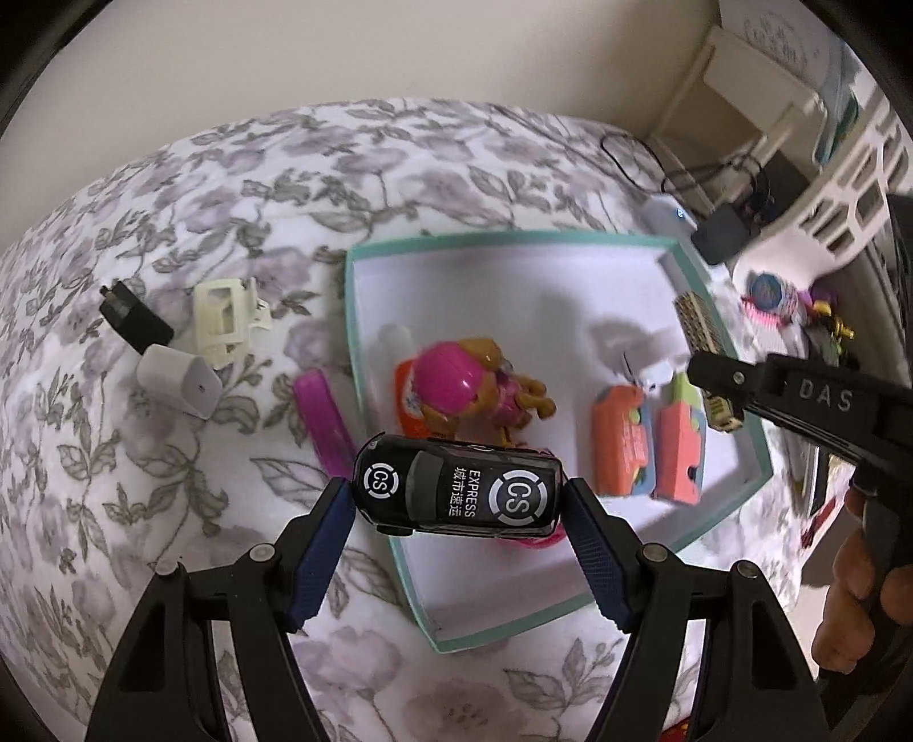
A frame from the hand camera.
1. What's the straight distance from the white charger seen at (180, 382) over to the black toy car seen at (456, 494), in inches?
About 6.1 inches.
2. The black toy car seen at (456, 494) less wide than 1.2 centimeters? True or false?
False.
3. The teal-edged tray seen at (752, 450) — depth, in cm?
About 21.9 centimeters.
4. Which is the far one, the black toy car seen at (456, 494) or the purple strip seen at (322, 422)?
The purple strip.
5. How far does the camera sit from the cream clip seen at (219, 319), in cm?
About 17.5 centimeters.
